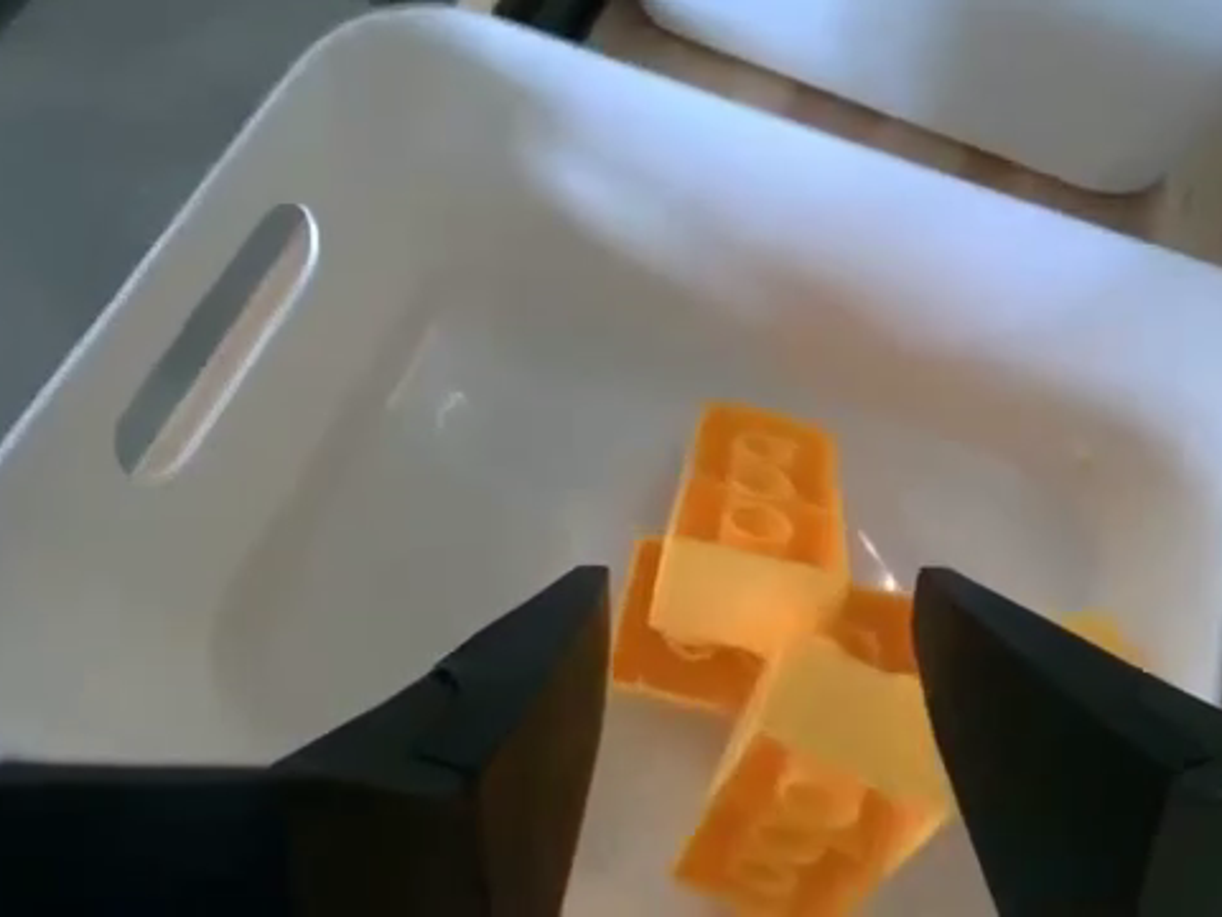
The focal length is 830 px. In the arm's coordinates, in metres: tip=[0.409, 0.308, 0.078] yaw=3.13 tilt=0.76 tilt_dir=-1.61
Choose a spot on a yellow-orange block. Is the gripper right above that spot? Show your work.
Yellow-orange block: at (754, 551)
Going straight down, the gripper lands at: (757, 655)
Error right in the picture ≈ 0.001 m
Error up in the picture ≈ 0.019 m
Picture right, in the arm's axes = (cos(yaw), sin(yaw)) = (cos(3.13), sin(3.13)) = (-1.000, 0.012)
Picture up, in the arm's axes = (-sin(yaw), cos(yaw)) = (-0.012, -1.000)
Move = error right × picture right + error up × picture up = 0.001 × (-1.000, 0.012) + 0.019 × (-0.012, -1.000) = (-0.001, -0.019) m
New position = tip + move = (0.409, 0.308) + (-0.001, -0.019) = (0.408, 0.289) m
Length of the move = √((-0.001)² + (-0.019)²) = 0.019 m
Lined up (within 0.02 m)? 0.019 < 0.02, so yes
